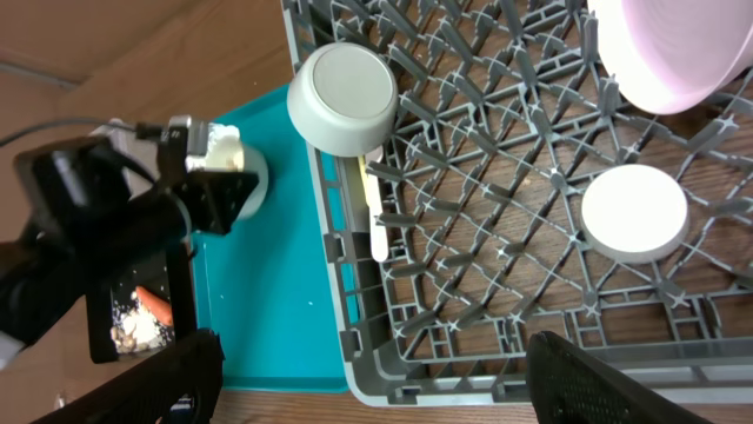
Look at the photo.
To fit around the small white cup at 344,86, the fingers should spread ten centimetres.
